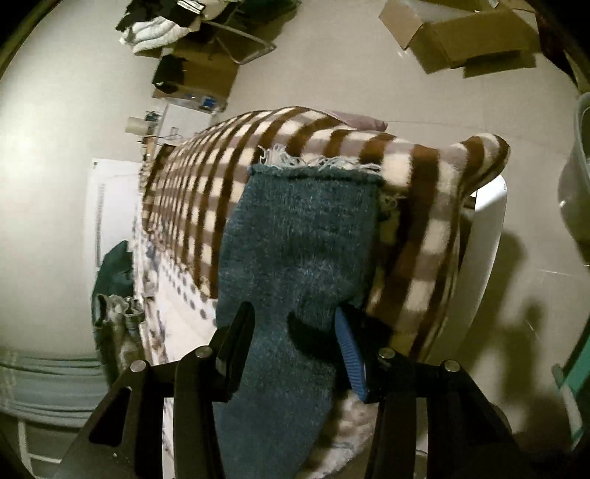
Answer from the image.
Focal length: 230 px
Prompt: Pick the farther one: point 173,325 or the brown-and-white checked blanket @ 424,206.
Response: point 173,325

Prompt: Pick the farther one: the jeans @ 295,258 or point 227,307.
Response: point 227,307

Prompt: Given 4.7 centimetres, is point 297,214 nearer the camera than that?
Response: Nope.

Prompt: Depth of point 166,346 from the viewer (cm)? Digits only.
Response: 26.5

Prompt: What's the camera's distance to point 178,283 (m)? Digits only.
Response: 0.209

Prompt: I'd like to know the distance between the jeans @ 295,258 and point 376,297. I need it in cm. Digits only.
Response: 4.1

